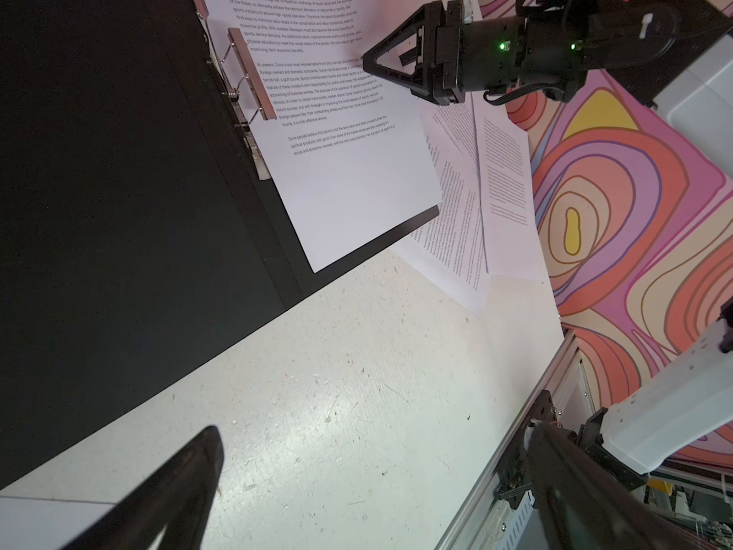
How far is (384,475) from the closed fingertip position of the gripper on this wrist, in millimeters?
271

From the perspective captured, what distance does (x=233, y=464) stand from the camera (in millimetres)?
235

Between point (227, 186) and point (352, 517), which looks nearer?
point (227, 186)

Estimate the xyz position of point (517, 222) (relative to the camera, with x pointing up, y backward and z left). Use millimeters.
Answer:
(95, -578, -289)

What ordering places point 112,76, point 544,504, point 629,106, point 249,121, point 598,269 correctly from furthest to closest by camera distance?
point 598,269 > point 629,106 > point 249,121 > point 112,76 > point 544,504

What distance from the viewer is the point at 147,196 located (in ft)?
0.710

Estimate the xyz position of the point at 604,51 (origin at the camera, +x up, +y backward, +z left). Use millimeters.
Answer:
(175, -251, -200)

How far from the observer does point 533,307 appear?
1.904 ft

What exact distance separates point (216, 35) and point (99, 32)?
0.083 m

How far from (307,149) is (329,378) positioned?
0.689 feet

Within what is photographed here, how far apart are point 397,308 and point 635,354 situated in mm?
597

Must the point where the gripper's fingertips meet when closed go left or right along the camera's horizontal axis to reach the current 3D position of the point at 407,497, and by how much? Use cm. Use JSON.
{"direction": "right", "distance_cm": 4.4}

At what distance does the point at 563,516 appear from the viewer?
79 mm

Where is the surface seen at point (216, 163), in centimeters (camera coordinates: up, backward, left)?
(8.4, -24.7, 12.0)

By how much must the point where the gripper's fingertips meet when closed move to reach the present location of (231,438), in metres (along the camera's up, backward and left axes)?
(-0.066, -0.141, 0.103)

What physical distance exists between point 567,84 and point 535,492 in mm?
339

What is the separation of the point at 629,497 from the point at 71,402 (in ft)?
0.845

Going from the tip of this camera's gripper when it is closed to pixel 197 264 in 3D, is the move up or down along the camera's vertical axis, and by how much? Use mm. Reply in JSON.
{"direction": "up", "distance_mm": 57}

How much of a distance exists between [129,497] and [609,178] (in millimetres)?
747

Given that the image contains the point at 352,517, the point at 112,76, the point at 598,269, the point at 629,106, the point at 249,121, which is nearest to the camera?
the point at 112,76

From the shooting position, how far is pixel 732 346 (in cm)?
27.7

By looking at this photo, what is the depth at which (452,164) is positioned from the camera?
461 mm

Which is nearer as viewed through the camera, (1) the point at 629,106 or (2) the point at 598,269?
(1) the point at 629,106

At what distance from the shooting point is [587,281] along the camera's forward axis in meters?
0.650

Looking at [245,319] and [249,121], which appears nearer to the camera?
[245,319]

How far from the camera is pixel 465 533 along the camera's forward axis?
1.277 feet

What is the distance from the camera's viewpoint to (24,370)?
173 mm
